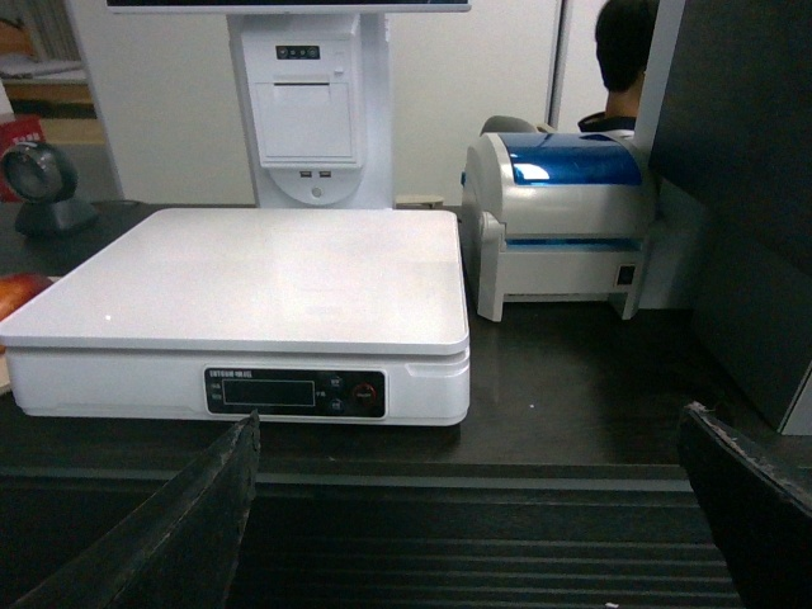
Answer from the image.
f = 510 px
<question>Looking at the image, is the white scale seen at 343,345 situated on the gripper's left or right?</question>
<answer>Left</answer>
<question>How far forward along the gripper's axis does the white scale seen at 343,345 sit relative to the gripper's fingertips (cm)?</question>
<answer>22.5 cm</answer>
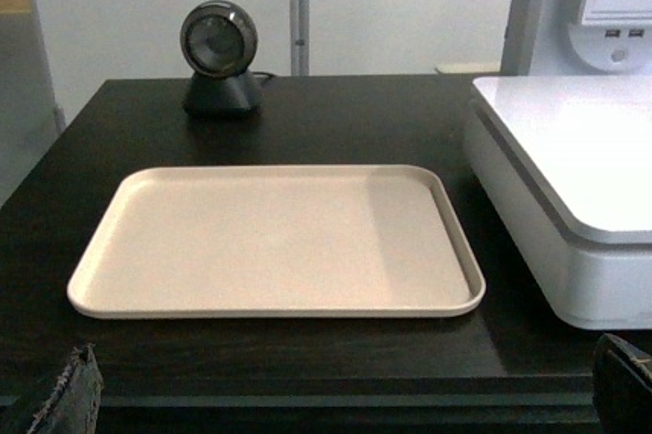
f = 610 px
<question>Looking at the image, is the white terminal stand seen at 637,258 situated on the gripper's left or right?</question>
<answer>Right</answer>
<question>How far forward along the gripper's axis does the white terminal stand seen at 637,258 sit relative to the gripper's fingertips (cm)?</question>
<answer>22.2 cm</answer>
